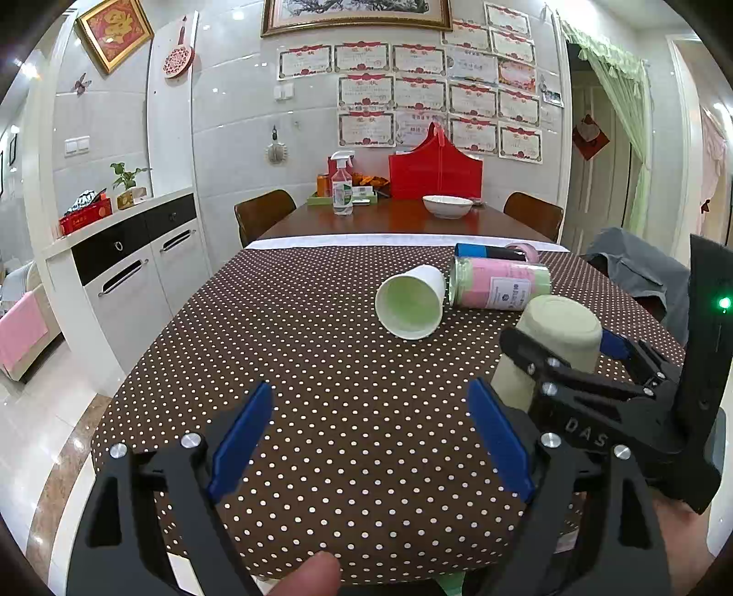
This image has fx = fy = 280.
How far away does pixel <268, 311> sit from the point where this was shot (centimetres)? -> 36.0 cm
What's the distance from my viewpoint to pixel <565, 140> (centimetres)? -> 110.6 cm
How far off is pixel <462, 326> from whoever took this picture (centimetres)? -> 32.1 cm
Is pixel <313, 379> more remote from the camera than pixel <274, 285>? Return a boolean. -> false
